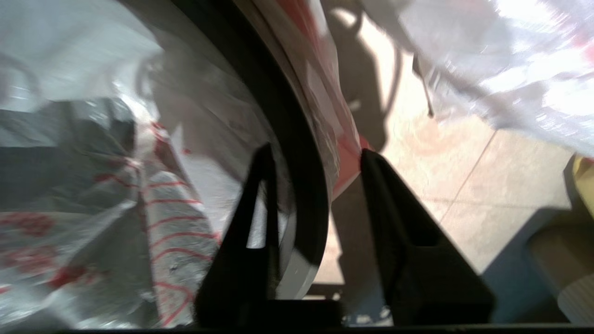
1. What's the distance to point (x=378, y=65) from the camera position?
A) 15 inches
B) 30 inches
A) 15 inches
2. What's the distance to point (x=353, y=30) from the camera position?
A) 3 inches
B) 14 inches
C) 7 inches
B) 14 inches
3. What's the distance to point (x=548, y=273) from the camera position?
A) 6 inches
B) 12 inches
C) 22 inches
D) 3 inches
C) 22 inches
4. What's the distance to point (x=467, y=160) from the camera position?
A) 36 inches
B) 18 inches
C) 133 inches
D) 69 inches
B) 18 inches
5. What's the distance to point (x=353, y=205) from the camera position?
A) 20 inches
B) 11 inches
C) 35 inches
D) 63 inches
A) 20 inches
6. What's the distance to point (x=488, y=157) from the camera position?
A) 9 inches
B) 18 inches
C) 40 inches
B) 18 inches
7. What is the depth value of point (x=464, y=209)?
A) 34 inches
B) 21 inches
B) 21 inches
